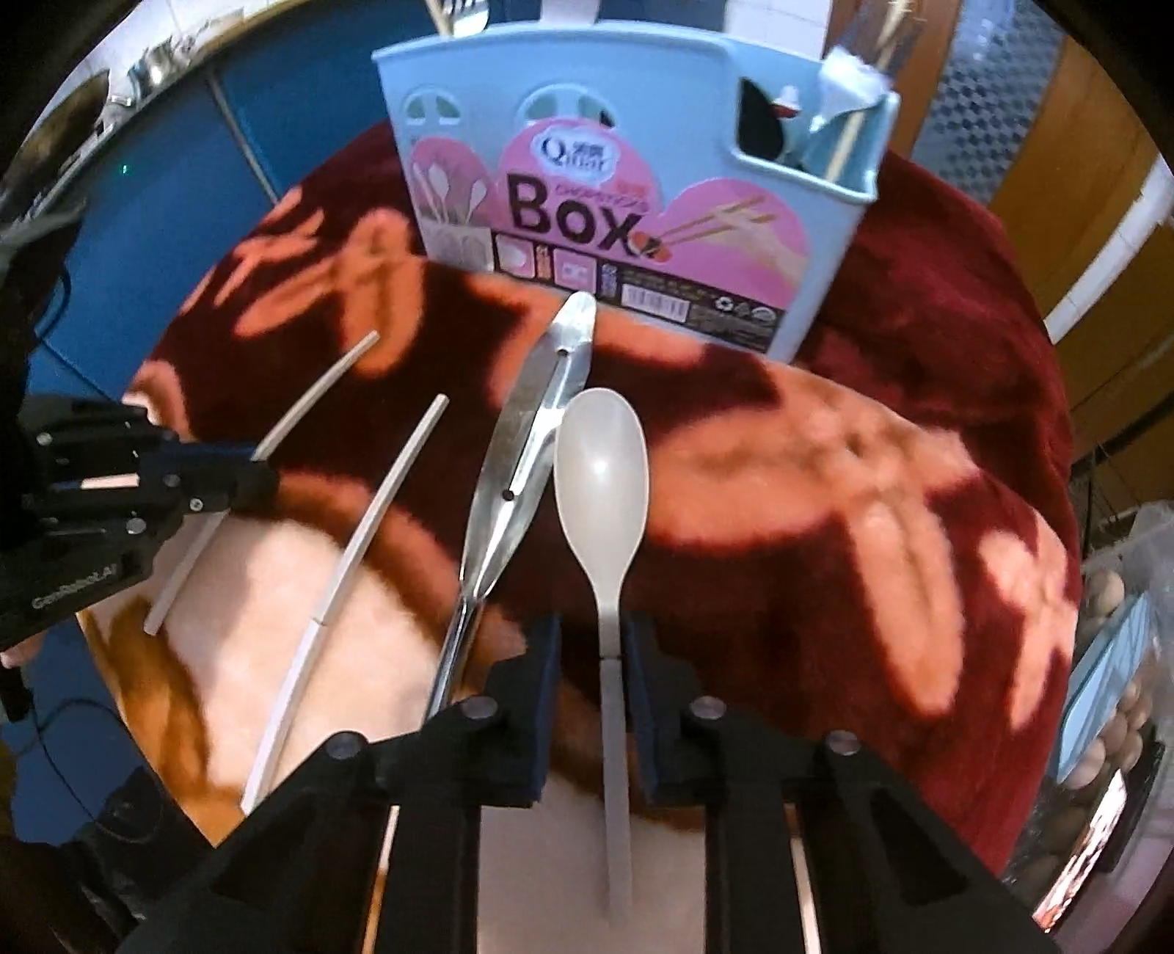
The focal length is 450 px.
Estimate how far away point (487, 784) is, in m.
0.062
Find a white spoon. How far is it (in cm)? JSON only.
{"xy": [601, 452], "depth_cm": 13.2}
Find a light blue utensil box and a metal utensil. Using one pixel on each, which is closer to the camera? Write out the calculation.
Light blue utensil box: pixel (564, 157), depth ≈ 11.4 cm
Metal utensil: pixel (519, 459), depth ≈ 13.6 cm
Comparison: 11.4 < 13.6
Answer: light blue utensil box
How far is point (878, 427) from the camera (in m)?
0.142
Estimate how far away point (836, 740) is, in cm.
6.6
